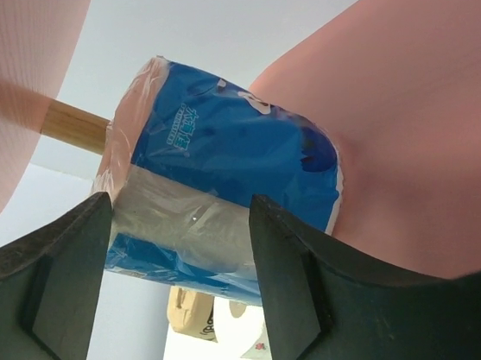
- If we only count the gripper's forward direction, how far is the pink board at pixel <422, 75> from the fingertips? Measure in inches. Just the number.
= 1.8
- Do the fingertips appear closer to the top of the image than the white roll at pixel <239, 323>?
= yes
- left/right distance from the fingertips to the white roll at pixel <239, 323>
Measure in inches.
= 2.1 to the right
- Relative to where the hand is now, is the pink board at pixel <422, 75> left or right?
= right
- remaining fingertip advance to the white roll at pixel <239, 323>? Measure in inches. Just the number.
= 1.0
